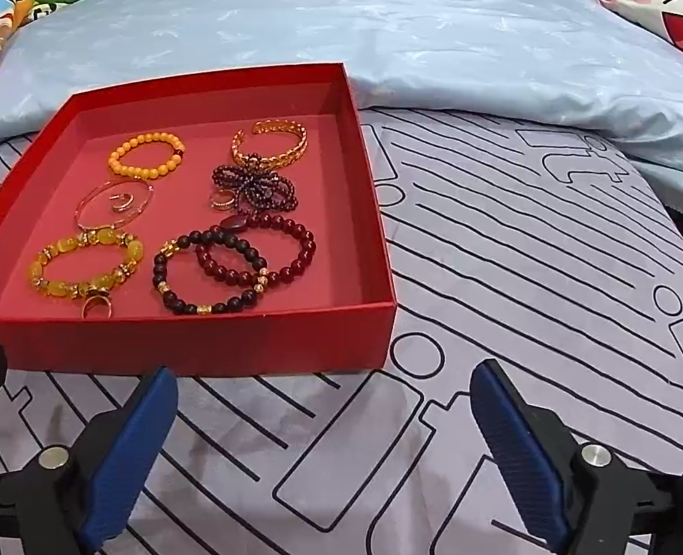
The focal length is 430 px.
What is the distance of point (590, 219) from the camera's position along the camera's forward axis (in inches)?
10.43

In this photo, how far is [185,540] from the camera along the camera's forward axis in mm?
142

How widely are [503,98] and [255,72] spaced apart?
212mm

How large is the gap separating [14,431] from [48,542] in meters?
0.18

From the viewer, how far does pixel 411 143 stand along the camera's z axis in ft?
1.04

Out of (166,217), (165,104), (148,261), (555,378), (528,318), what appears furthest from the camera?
(165,104)

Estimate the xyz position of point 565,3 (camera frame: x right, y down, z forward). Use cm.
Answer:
(45.4, -53.5, 63.6)

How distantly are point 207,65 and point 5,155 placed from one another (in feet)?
0.76

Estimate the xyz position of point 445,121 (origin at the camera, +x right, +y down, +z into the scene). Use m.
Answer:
(0.089, -0.131, 0.338)

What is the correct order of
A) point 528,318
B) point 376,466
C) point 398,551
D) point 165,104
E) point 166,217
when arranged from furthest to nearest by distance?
point 165,104
point 166,217
point 528,318
point 376,466
point 398,551

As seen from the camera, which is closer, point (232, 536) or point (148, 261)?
point (232, 536)

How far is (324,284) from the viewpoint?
22.6 cm

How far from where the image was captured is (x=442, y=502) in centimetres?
15.6

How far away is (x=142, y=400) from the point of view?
84 mm

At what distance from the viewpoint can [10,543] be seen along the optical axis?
125mm

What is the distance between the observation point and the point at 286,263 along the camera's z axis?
0.773 feet

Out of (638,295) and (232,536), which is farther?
(638,295)

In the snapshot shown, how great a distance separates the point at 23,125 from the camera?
32.0 cm

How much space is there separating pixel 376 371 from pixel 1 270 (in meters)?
0.24

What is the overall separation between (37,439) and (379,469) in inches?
6.50

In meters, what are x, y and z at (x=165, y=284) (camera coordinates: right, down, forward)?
(-0.095, 0.004, 0.218)

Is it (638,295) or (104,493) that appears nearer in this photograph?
(104,493)

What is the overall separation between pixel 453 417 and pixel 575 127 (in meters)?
0.33
